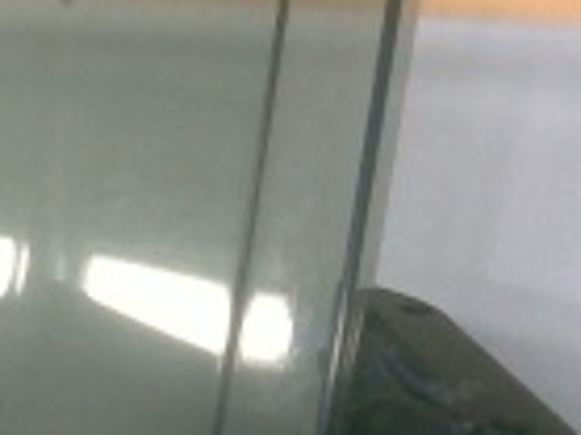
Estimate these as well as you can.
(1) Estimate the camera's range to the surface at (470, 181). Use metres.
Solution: The surface at (470, 181) sits 0.147 metres from the camera.
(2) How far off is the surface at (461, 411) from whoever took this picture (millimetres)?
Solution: From the viewpoint of this photo, the surface at (461, 411) is 78 millimetres away.
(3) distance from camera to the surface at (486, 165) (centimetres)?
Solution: Along the camera's viewing axis, the surface at (486, 165) is 14.8 centimetres out.
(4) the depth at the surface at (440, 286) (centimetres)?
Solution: In camera coordinates, the surface at (440, 286) has a depth of 14.1 centimetres.
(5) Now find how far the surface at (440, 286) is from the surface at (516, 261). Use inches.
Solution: The direct distance between the surface at (516, 261) and the surface at (440, 286) works out to 0.4 inches.
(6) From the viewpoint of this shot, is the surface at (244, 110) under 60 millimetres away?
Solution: No.
